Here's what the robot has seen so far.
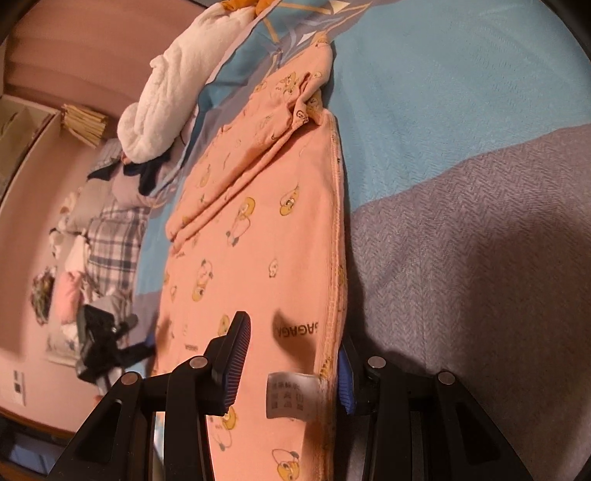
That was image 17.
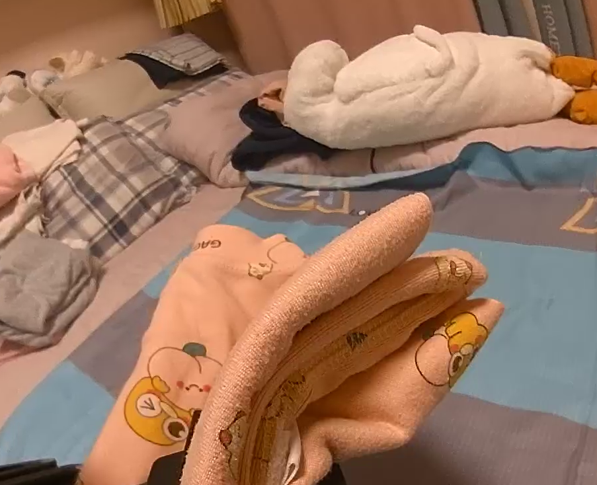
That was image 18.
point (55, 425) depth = 0.40 metres
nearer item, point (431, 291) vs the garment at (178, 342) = point (431, 291)
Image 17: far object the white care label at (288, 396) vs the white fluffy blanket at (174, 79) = the white fluffy blanket
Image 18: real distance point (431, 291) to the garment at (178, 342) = 0.11 metres
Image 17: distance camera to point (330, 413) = 0.08 metres
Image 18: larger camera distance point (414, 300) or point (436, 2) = point (436, 2)
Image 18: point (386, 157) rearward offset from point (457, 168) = 0.12 metres
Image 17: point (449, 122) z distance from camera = 0.08 metres
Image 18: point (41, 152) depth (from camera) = 0.87 metres
